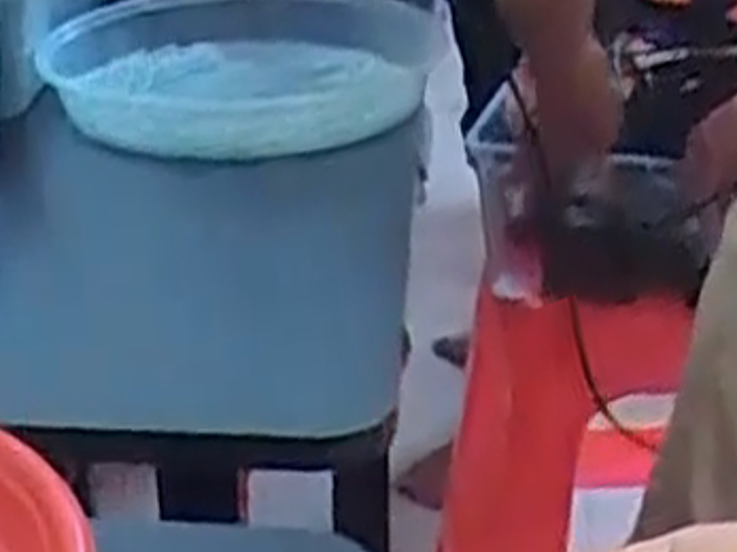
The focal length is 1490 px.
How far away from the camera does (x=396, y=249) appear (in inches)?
35.39

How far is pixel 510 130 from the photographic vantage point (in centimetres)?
136.4

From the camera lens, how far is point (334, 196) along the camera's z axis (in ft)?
2.679

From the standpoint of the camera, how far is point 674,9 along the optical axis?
259.7 cm

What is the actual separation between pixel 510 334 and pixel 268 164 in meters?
0.636

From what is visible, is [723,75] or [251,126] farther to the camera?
[723,75]

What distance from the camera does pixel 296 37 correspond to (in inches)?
36.82

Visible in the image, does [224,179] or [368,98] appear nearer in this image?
[224,179]

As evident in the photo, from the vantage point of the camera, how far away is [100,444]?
1.767 feet

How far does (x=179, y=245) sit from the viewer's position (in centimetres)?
76.1

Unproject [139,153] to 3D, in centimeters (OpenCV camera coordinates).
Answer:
(-12.1, -6.4, 77.6)

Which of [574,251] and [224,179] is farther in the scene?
[574,251]

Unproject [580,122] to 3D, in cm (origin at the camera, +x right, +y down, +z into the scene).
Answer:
(17.4, -12.7, 124.2)

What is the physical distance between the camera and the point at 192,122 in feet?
2.632

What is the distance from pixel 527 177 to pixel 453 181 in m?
0.664

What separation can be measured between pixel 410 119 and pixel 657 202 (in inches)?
18.54

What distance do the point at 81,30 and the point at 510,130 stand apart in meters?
0.563

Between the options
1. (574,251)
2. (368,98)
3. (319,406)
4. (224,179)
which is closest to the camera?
(224,179)

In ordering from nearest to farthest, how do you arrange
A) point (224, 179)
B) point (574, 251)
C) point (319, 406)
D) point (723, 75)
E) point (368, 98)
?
point (224, 179) < point (368, 98) < point (319, 406) < point (723, 75) < point (574, 251)

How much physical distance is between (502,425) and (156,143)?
749 mm

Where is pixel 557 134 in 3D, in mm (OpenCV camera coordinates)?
(155, -116, 1241)

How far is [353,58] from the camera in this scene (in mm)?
897

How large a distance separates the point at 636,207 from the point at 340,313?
0.463 m
